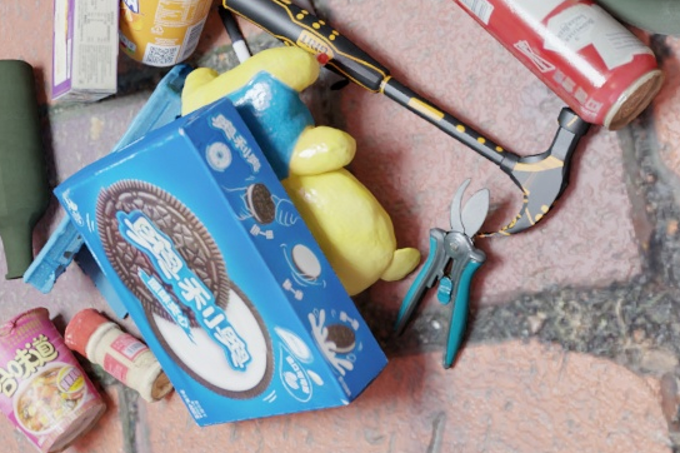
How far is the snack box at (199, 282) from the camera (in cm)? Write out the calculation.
Edge pixels: (148, 134), (315, 411)
Physical span ≈ 25.0 cm
Span in pixels = √((315 - 148)² + (411 - 134)²) = 323 px
Focal length ≈ 1150 px
Distance = focal length · physical span / span in pixels = 1150 · 25.0 / 323 = 89.0 cm
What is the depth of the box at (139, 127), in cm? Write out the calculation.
Edge pixels: (186, 63), (118, 317)
Physical span ≈ 23.3 cm
Span in pixels = √((186 - 118)² + (317 - 63)²) = 263 px
Distance = focal length · physical span / span in pixels = 1150 · 23.3 / 263 = 101.9 cm
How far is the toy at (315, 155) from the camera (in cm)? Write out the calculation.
Edge pixels: (201, 67), (399, 280)
Physical span ≈ 22.8 cm
Span in pixels = √((399 - 201)² + (280 - 67)²) = 291 px
Distance = focal length · physical span / span in pixels = 1150 · 22.8 / 291 = 90.1 cm
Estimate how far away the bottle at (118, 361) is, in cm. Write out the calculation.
Edge pixels: (70, 320), (172, 389)
Physical span ≈ 11.1 cm
Span in pixels = √((172 - 70)² + (389 - 320)²) = 123 px
Distance = focal length · physical span / span in pixels = 1150 · 11.1 / 123 = 103.8 cm
